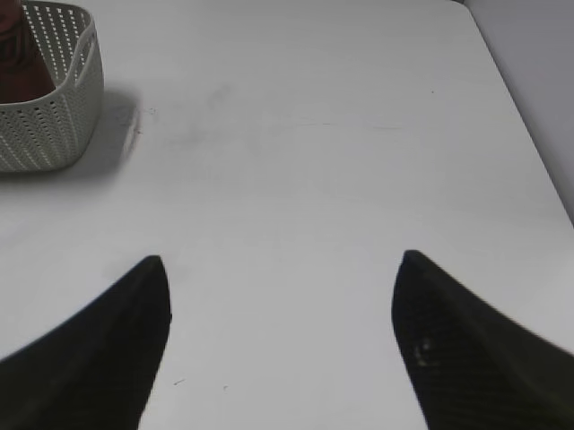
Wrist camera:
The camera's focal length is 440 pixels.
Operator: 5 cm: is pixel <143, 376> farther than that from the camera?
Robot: Yep.
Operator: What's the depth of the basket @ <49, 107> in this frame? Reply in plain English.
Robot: In camera coordinates, the basket @ <49, 107> has a depth of 33.4 cm.
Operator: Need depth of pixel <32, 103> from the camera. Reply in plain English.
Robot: The camera's distance to pixel <32, 103> comes out to 32.2 cm.
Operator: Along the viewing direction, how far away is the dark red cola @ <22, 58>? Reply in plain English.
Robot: In camera coordinates, the dark red cola @ <22, 58> has a depth of 34.2 cm.
